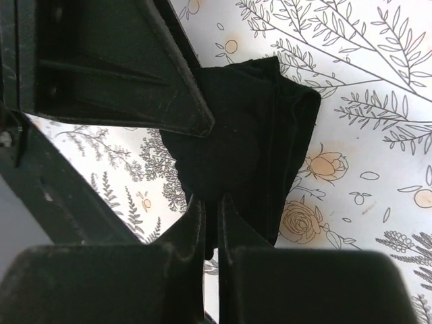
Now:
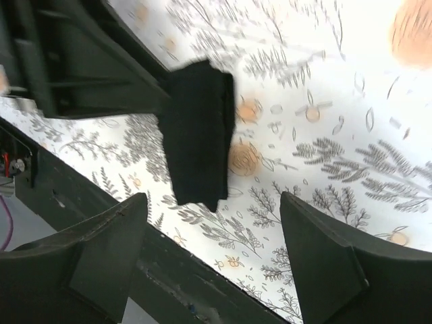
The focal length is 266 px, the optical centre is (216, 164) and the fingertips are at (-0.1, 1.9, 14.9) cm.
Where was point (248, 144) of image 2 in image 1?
[312, 206]
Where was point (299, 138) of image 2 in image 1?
[393, 222]
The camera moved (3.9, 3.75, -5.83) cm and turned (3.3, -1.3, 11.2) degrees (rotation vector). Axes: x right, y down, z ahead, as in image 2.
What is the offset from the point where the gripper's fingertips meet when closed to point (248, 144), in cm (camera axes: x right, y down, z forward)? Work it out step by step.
In image 1: (312, 206)
Lens distortion: small
With the camera's turn undone = (312, 206) rotated by (-3.3, 1.3, -11.2) degrees = (328, 202)
Shift in x = 328 - 248 = 80 px
Pixels from centre = 328 - 216 = 112 px
Depth = (focal length * move right - pixels from centre * move ahead) / shift = (266 * 3.9 - 112 * (-5.83)) / 80 = (1037.4 - (-652.96)) / 80 = 1690.36 / 80 = 21.1 cm
Right of the camera = (x - centre x) * depth / focal length = (248 - 216) * 21.1 / 266 = 2.5 cm
Down from the camera = (y - centre y) * depth / focal length = (144 - 164) * 21.1 / 266 = -1.6 cm
Offset = (right, down, depth) - fingertips = (2.5, -1.6, 21.1) - (-0.1, 1.9, 14.9) = (2.6, -3.5, 6.2) cm
Would the fingertips close on that exact spot? no
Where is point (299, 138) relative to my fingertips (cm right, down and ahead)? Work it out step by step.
In image 1: (393, 222)
Lens distortion: small
With the camera's turn undone = (393, 222) rotated by (-3.3, 1.3, -11.2) degrees = (413, 202)
Shift in x = 413 - 299 = 114 px
Pixels from centre = 413 - 216 = 197 px
Depth = (focal length * move right - pixels from centre * move ahead) / shift = (266 * 3.9 - 197 * (-5.83)) / 114 = (1037.4 - (-1148.51)) / 114 = 2185.91 / 114 = 19.2 cm
Right of the camera = (x - centre x) * depth / focal length = (299 - 216) * 19.2 / 266 = 6.0 cm
Down from the camera = (y - centre y) * depth / focal length = (138 - 164) * 19.2 / 266 = -1.9 cm
Offset = (right, down, depth) - fingertips = (6.0, -1.9, 19.2) - (-0.1, 1.9, 14.9) = (6.1, -3.8, 4.3) cm
Would the fingertips close on that exact spot? no
